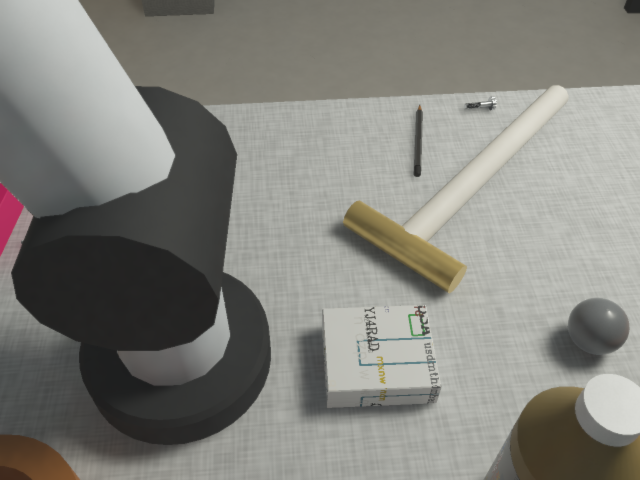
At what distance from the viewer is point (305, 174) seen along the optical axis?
2.016 feet

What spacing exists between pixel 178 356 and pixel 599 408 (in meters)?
0.246

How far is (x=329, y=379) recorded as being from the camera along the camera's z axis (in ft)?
1.458

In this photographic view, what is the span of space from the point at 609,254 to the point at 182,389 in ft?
1.234

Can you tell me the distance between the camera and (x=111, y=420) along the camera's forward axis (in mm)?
433

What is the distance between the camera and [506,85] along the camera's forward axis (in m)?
2.259

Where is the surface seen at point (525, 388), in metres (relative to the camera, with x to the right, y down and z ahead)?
(0.151, 0.109, 0.469)

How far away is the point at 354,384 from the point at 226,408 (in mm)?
89

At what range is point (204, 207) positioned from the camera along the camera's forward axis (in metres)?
0.331

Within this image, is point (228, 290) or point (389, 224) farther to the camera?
point (389, 224)

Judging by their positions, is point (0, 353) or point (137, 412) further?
point (0, 353)

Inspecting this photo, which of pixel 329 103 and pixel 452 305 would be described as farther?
pixel 329 103

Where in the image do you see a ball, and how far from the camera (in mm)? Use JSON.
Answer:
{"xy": [598, 326], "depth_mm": 460}

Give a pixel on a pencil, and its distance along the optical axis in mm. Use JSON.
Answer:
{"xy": [418, 142], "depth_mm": 636}

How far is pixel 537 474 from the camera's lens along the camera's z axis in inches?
12.42

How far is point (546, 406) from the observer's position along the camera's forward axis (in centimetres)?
32.7

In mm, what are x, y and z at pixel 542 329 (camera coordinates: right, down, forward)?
(176, 71, 502)

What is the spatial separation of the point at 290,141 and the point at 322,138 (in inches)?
1.29

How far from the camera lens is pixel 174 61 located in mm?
2339
